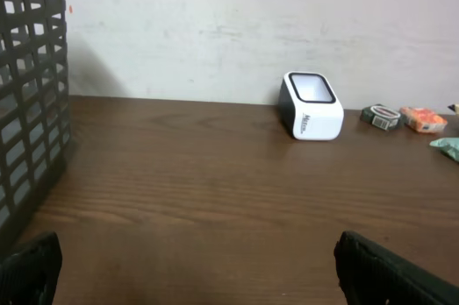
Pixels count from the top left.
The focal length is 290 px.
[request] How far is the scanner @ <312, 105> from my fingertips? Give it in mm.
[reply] 444
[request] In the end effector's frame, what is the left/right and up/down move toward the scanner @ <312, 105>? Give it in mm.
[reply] 196 to the right, then 75 down
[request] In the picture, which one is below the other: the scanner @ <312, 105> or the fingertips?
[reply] the fingertips
